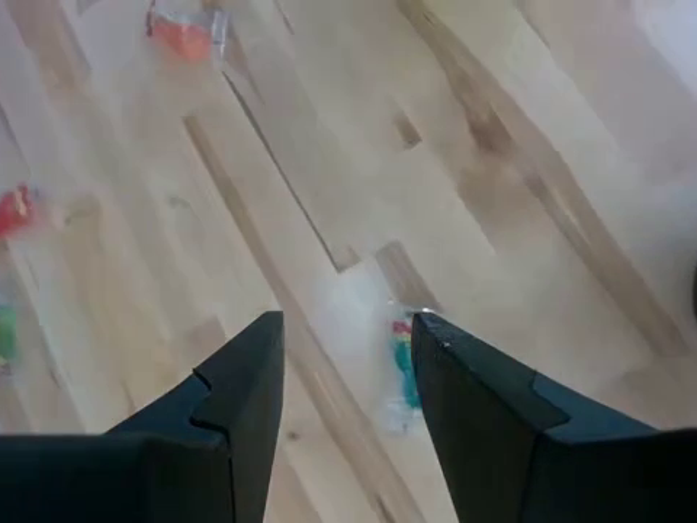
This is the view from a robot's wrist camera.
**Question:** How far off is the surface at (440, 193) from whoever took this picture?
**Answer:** Approximately 29.0cm.

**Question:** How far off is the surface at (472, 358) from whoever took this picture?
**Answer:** Approximately 8.4cm.

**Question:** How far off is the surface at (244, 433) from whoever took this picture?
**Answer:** Approximately 6.4cm.

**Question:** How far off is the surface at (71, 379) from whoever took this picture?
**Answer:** Approximately 33.5cm.

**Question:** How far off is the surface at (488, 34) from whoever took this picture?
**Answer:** Approximately 29.0cm.

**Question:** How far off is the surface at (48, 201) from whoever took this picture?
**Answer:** Approximately 34.9cm.

